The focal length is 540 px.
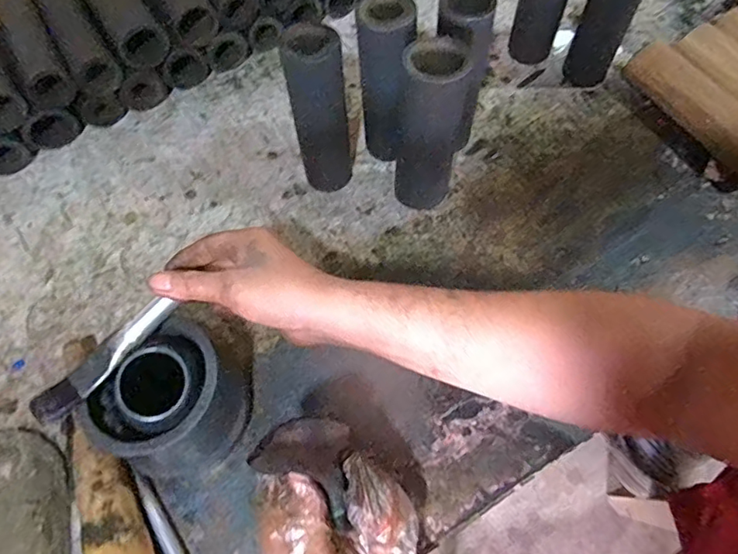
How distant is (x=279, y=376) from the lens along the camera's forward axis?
19.53 inches

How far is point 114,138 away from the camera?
629 mm

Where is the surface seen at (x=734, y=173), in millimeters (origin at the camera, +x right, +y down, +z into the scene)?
(378, -109, 571)

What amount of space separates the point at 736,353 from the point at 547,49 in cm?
46.3

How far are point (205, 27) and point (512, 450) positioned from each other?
1.824ft

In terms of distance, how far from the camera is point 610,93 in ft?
2.064

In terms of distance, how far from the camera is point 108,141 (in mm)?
627

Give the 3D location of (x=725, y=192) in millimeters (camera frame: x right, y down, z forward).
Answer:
(365, -89, 565)

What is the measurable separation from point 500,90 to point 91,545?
604mm

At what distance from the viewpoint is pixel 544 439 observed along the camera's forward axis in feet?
1.514

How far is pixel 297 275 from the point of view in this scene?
0.371 meters

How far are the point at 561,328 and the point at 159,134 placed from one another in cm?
51.2

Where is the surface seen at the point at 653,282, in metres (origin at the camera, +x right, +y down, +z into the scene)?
(0.271, 0.003, 0.529)

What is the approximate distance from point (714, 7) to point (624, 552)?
0.808 m

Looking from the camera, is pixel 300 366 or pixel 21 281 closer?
pixel 300 366

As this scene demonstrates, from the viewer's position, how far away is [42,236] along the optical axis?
0.573 metres

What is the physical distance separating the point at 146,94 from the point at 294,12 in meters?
0.207

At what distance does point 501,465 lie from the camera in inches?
18.01

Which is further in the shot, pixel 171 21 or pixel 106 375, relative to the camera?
pixel 171 21

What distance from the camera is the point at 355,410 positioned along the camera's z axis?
0.480 m

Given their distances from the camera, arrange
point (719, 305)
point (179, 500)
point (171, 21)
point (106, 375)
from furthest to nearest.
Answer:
point (171, 21) > point (719, 305) > point (179, 500) > point (106, 375)

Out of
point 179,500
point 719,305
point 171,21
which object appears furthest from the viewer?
point 171,21
